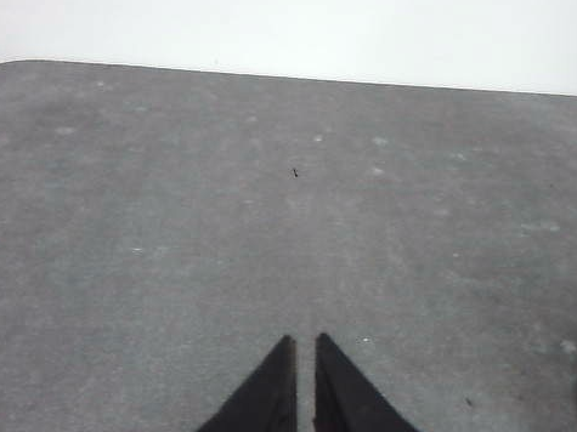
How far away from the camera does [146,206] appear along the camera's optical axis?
0.417m

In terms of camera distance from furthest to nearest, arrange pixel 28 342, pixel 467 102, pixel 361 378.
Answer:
1. pixel 467 102
2. pixel 28 342
3. pixel 361 378

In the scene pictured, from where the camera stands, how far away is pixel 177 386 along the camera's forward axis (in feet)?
0.897

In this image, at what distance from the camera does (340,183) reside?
0.477 metres

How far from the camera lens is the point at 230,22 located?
687 millimetres

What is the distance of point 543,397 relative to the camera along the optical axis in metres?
0.283

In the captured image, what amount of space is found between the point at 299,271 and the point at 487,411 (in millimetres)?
142

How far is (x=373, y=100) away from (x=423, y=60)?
4.19 inches

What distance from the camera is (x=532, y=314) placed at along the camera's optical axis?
0.340 m

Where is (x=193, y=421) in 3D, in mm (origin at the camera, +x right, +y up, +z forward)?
(-44, -95, 256)

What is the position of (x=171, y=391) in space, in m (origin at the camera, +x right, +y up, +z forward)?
(-0.057, -0.086, 0.271)

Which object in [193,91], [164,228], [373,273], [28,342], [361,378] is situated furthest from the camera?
[193,91]

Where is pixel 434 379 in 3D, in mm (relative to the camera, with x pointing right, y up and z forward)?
(77, -86, 288)

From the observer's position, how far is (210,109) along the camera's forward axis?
1.988 feet

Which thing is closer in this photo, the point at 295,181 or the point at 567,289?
the point at 567,289

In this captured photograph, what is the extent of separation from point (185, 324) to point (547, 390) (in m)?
0.198

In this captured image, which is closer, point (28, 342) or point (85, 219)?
point (28, 342)

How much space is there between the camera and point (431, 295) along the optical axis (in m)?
0.349

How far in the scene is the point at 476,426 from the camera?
0.264 metres

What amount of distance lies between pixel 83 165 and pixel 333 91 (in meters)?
0.342

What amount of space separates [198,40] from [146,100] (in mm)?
130

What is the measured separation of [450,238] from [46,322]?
0.277m

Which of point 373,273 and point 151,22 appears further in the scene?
point 151,22
